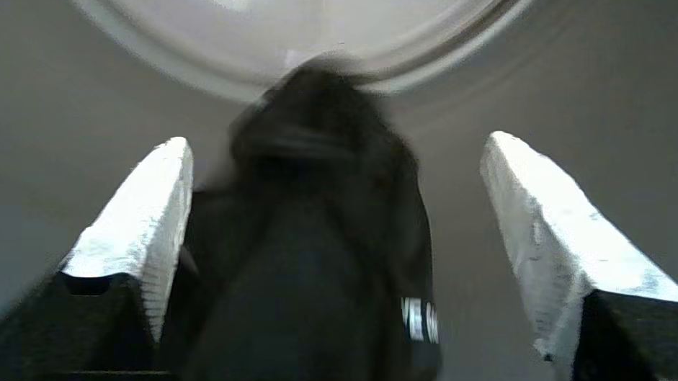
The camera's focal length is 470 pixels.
direct distance the surface at (447,77)–the surface at (513,52)	3 inches.
the surface at (248,28) / the surface at (571,59) distance	15 inches.
measured depth of the surface at (547,68)	22 inches.
the surface at (199,19) distance from lens	22 inches.
